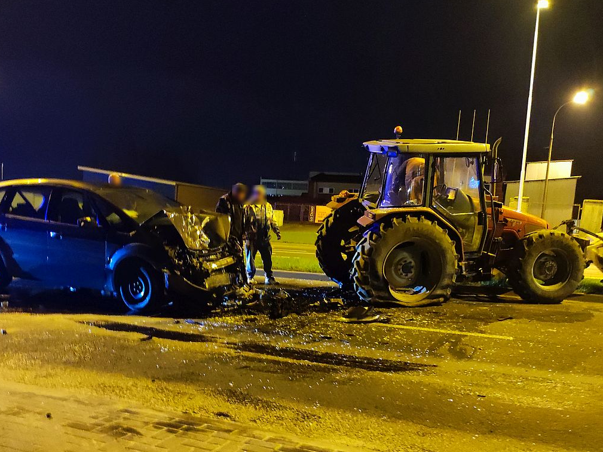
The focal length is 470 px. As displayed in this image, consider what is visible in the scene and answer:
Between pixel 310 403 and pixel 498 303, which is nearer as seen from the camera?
pixel 310 403

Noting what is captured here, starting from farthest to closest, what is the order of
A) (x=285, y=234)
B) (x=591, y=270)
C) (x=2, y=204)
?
(x=285, y=234) > (x=591, y=270) > (x=2, y=204)

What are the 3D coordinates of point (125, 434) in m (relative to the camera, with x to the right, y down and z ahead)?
(-1.19, 1.41, 3.18)

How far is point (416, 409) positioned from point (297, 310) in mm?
3293

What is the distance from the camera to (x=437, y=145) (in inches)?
287

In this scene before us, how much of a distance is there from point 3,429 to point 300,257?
1126cm

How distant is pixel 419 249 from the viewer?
24.3 ft

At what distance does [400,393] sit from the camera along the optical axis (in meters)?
4.22

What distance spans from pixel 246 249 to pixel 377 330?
342 cm

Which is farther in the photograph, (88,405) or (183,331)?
(183,331)

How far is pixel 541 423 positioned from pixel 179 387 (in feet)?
9.86

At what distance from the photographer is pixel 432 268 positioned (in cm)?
743

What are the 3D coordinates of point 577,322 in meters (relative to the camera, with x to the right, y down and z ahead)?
(3.88, 1.36, 6.70)

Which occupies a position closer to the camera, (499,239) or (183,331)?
(183,331)

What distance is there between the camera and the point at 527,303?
312 inches

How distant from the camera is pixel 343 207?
8817 millimetres

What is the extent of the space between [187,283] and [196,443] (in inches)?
134

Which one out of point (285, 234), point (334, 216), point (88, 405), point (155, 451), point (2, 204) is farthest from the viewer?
point (285, 234)

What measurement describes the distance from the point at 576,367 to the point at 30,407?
16.7ft

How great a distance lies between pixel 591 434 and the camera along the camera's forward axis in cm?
355

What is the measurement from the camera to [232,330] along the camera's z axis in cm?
597

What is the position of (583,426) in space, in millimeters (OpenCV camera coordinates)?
(2174, 1549, 3667)

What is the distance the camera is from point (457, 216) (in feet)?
25.5
